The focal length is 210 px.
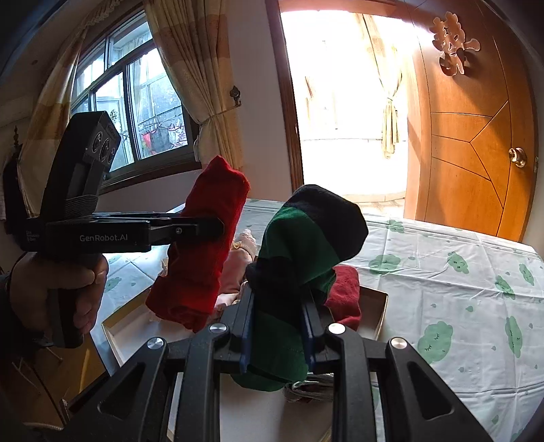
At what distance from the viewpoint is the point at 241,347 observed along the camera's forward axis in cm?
7.1

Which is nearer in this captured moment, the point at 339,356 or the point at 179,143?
the point at 339,356

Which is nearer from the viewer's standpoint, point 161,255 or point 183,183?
point 161,255

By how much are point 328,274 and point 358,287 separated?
0.432 ft

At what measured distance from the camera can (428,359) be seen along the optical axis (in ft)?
0.492

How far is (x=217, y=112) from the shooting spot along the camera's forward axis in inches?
38.77

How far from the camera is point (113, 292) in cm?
31.9

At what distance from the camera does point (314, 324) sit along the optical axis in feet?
0.264

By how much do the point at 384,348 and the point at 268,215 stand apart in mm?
577

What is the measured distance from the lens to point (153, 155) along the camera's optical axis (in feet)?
4.200

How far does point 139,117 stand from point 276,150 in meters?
1.149

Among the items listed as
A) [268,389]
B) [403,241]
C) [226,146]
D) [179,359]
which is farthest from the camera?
[226,146]

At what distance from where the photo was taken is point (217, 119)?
1007 mm

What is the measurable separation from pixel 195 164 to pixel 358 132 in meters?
2.052

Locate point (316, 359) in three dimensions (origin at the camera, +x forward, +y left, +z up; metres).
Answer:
(0.067, -0.016, -0.046)

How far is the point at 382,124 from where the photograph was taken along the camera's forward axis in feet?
6.907

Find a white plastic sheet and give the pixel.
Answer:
(459,299)

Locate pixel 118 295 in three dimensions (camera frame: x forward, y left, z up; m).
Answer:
(0.311, 0.302, -0.118)

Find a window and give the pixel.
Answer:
(136, 112)
